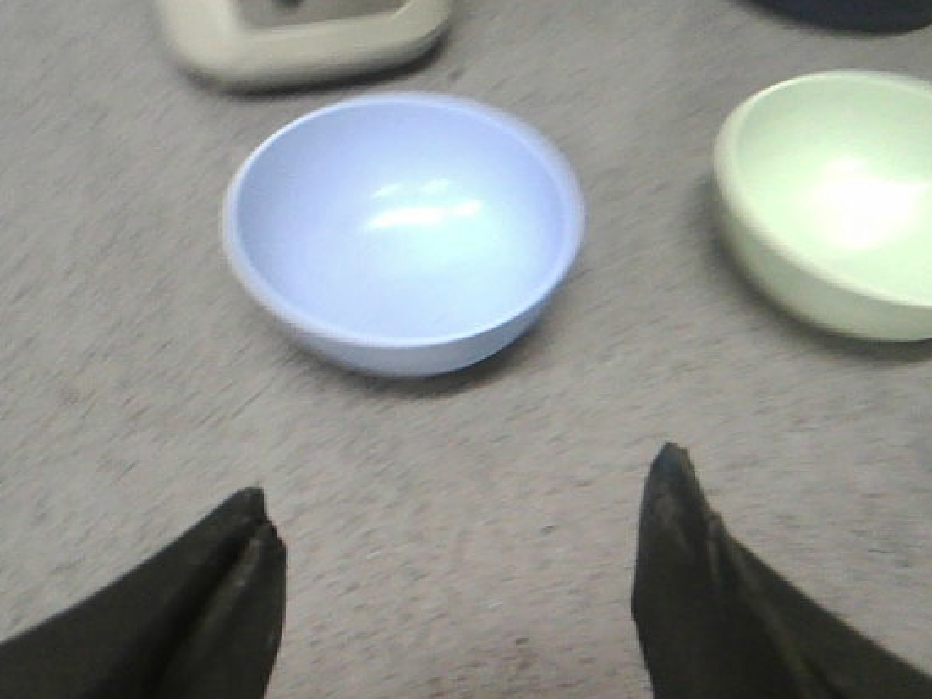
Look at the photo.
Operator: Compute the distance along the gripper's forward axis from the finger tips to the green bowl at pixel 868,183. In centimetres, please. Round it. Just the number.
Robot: 30
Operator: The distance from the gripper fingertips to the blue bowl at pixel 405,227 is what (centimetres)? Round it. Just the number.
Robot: 27
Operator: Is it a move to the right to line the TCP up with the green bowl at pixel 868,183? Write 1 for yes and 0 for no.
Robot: 1
